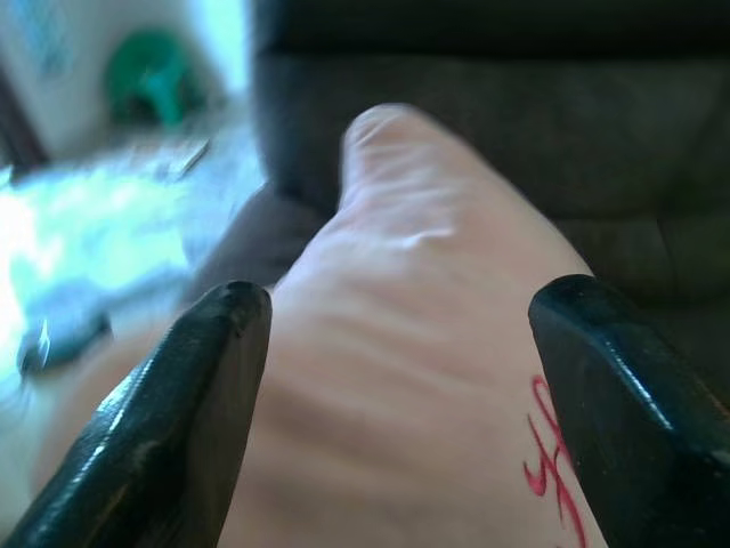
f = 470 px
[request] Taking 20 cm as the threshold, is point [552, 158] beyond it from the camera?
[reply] Yes
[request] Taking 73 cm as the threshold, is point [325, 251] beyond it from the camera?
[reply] No
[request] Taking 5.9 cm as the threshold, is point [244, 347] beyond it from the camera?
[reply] Yes
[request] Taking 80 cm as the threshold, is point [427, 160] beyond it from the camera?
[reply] No
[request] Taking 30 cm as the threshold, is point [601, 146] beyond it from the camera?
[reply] Yes
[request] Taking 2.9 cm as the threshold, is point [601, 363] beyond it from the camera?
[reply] Yes
